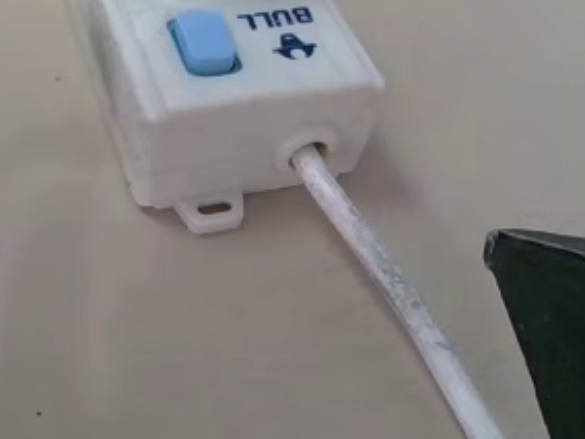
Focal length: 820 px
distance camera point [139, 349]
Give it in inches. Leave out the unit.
7
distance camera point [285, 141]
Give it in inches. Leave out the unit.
7
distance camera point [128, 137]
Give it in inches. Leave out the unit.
7
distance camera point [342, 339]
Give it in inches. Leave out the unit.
7
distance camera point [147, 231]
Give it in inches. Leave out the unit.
7
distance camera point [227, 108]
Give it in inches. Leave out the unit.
7
